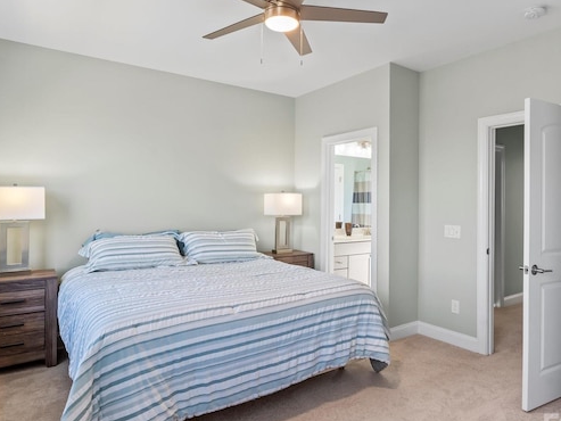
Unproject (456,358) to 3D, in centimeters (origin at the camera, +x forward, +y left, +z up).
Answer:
(331, -149, -125)

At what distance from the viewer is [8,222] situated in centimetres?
334

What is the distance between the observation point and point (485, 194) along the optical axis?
3.41 metres

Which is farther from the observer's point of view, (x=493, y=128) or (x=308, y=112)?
(x=308, y=112)

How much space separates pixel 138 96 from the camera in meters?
4.03

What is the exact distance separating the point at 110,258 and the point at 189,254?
2.34 ft

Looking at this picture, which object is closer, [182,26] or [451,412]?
[451,412]

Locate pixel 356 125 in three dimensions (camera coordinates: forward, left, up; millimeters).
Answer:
(4123, -798, 883)

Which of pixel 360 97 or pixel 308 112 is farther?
pixel 308 112

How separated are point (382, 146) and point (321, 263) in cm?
161

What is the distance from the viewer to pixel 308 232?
16.0 ft

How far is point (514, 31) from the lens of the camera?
3.00 metres

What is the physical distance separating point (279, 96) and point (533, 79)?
2.79 m

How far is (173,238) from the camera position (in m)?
3.91

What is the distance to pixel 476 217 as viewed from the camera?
348cm

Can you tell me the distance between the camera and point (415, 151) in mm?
3949

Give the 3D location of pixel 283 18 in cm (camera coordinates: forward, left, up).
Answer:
(221, -2, 106)

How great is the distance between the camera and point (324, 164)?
4614 millimetres

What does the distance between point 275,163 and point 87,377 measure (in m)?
3.48

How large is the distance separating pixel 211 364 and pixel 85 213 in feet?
7.56

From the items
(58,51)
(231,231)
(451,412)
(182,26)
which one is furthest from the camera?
(231,231)

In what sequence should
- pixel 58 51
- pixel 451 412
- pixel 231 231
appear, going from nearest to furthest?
pixel 451 412 < pixel 58 51 < pixel 231 231

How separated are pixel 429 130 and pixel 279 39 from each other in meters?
1.73
